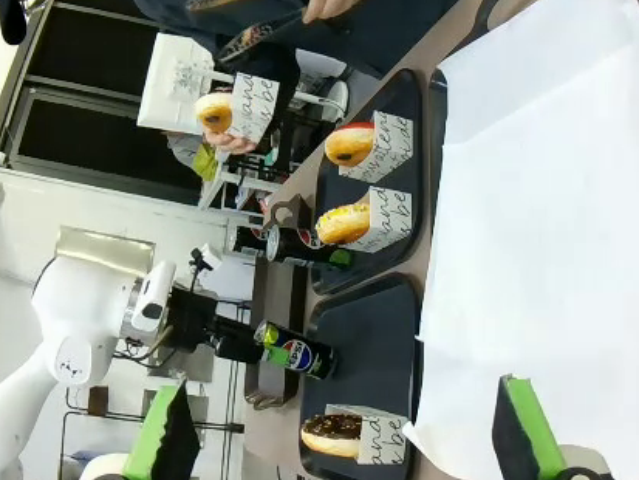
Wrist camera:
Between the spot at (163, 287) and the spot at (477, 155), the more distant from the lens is the spot at (163, 287).
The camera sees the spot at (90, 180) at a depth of 3.883 m.
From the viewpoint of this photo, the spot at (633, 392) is 0.308 m away.
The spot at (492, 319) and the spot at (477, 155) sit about 0.167 m from each other.
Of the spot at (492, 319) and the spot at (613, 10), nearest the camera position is the spot at (613, 10).
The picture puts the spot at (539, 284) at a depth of 0.412 m.
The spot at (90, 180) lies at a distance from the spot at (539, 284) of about 3.965 m.
